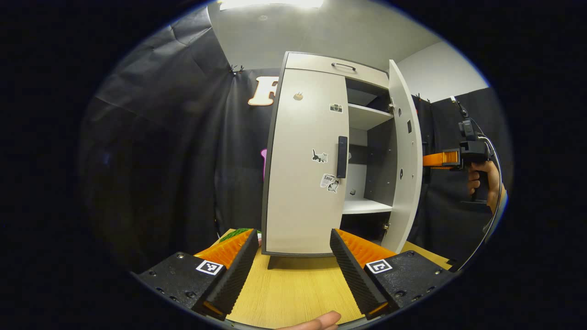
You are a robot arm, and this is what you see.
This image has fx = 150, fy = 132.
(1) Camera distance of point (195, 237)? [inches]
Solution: Around 23.0 inches.
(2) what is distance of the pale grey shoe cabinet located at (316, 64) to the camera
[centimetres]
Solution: Around 46.6 centimetres.
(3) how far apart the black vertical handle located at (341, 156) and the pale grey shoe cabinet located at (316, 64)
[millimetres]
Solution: Around 458 millimetres.
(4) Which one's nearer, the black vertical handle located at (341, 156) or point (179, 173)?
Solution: The black vertical handle located at (341, 156).
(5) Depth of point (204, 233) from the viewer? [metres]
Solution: Around 0.682 metres.
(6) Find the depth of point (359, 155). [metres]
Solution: Around 0.756 metres.
